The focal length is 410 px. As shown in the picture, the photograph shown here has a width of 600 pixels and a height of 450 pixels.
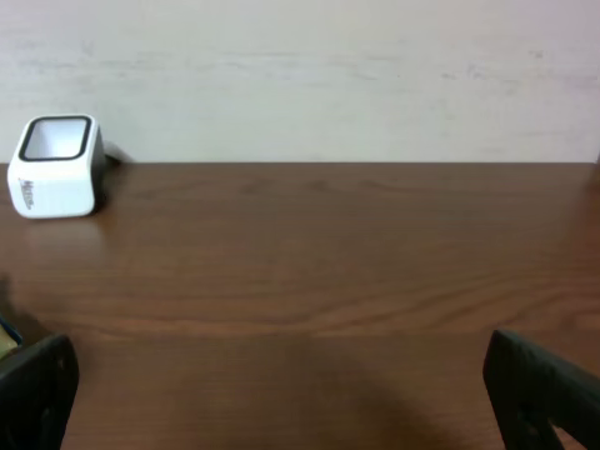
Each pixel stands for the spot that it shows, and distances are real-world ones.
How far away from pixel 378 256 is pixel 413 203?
0.437ft

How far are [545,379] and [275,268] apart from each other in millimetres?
319

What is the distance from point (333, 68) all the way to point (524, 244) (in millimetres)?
318

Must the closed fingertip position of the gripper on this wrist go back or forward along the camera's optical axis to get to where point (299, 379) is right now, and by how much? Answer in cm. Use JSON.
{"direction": "forward", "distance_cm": 18.9}

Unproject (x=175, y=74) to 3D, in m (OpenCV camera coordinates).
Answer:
(-0.166, -0.201, 0.529)

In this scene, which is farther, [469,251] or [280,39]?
[280,39]

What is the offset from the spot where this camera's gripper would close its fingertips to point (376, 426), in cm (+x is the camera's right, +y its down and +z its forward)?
(5.4, 9.2, 16.2)

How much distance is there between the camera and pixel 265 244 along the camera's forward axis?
16.65 inches

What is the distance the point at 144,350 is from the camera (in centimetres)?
29.5

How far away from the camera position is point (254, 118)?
0.570m

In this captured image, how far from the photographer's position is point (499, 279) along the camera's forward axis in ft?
1.291

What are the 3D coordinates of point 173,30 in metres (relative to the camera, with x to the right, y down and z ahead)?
(-0.161, -0.247, 0.502)

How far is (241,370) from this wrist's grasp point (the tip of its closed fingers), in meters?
0.207

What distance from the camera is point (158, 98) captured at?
1.779ft

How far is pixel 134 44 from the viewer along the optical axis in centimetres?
50.6

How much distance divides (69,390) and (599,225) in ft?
1.870

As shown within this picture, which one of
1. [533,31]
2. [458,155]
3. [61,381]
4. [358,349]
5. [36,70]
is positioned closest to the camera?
[61,381]

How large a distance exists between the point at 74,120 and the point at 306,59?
0.305 meters

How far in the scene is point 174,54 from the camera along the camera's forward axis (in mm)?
517

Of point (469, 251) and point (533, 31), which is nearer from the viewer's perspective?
point (469, 251)

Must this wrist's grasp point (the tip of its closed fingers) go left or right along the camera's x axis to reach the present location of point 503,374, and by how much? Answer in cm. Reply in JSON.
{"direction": "right", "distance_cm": 5.1}

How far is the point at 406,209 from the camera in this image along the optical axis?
0.501 metres

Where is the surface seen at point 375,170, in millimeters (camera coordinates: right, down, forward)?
(109, -79, 597)

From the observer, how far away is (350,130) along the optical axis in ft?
1.948

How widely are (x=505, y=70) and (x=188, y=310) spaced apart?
527 mm

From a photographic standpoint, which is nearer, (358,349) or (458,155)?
(358,349)

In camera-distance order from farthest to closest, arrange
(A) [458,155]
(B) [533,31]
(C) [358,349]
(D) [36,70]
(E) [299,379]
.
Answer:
(A) [458,155] > (B) [533,31] > (D) [36,70] > (C) [358,349] > (E) [299,379]
